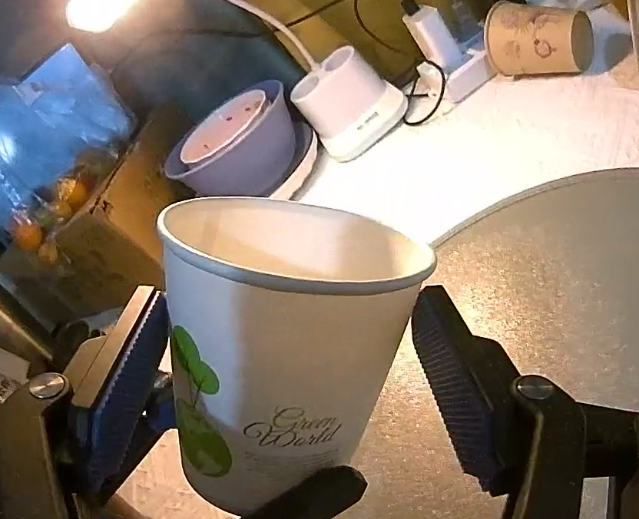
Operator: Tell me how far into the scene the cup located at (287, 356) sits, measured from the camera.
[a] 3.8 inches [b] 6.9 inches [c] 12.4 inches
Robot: a
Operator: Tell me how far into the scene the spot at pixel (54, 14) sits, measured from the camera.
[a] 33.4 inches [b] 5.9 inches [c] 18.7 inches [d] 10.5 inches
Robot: c
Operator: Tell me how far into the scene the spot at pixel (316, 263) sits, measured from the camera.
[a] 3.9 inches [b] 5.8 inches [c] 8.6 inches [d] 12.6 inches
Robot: b
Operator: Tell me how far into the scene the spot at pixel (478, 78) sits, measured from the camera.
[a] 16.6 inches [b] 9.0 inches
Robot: a
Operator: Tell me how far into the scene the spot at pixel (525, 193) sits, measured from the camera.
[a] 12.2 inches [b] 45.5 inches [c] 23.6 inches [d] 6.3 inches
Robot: a
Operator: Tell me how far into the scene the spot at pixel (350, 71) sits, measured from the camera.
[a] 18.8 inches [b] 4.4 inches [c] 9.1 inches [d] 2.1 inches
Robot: a
